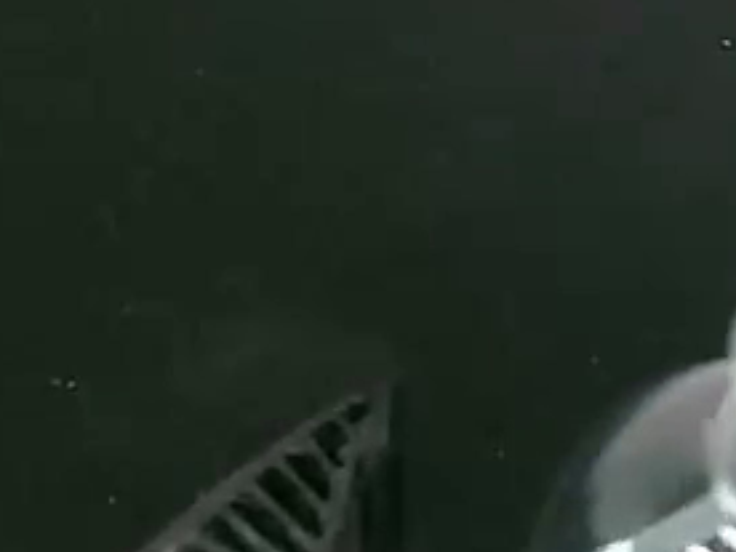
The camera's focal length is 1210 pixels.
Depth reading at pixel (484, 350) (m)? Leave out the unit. 0.210
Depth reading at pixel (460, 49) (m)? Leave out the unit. 0.258
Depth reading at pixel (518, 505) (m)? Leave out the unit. 0.191
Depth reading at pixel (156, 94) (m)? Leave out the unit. 0.244
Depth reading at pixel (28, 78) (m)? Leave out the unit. 0.245
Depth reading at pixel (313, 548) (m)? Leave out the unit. 0.106
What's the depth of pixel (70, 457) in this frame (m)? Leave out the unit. 0.195
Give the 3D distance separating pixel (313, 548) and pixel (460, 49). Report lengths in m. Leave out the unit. 0.170
